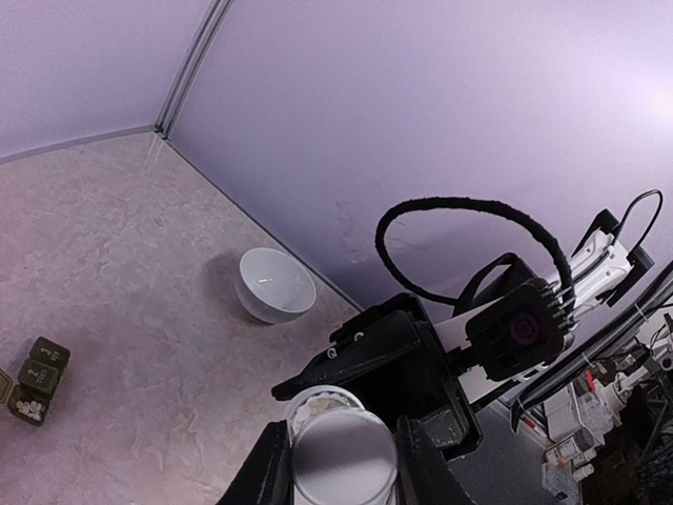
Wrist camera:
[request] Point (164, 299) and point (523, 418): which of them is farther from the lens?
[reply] point (523, 418)
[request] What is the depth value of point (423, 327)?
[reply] about 7.7 inches
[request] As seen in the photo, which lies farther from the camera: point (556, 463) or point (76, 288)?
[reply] point (556, 463)
